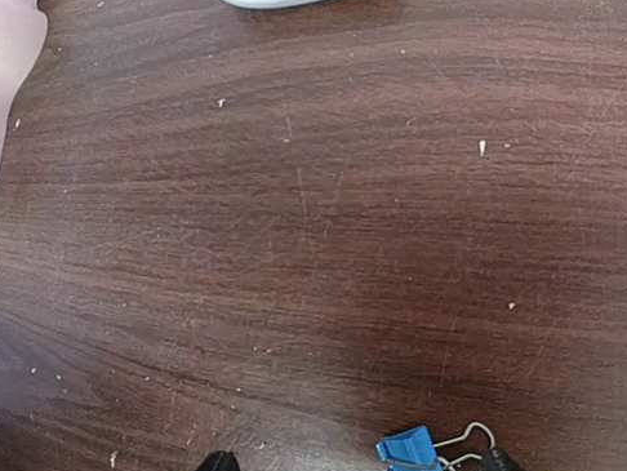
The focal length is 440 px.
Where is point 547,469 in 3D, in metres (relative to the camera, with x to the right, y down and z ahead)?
(0.074, 0.076, 0.113)

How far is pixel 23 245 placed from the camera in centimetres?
20.4

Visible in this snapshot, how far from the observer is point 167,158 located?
0.181 m

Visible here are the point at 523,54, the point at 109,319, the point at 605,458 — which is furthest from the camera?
the point at 109,319

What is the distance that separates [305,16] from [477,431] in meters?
0.175

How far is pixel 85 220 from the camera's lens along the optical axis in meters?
0.191

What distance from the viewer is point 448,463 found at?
12.3cm

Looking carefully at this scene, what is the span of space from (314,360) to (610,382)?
3.93 inches

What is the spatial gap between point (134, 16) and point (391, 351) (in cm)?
21.9

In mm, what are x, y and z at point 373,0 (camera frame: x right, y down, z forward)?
(24, -99, 166)

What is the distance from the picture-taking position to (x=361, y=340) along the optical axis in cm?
14.1

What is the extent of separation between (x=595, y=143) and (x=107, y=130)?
21.3 centimetres

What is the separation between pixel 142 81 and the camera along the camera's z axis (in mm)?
197

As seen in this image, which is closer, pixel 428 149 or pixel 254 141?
pixel 428 149

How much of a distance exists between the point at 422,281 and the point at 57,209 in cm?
18.0

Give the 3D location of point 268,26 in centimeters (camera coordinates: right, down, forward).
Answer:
(-2.1, -9.2, 17.9)

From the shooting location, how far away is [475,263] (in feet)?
0.439

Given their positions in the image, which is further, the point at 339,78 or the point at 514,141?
the point at 339,78

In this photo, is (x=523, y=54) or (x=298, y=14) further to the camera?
(x=298, y=14)

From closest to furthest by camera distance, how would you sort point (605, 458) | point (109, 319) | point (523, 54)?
point (605, 458), point (523, 54), point (109, 319)

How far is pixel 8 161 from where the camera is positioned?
0.226 metres

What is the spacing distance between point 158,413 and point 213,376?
32 millimetres

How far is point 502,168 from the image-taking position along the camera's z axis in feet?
0.449
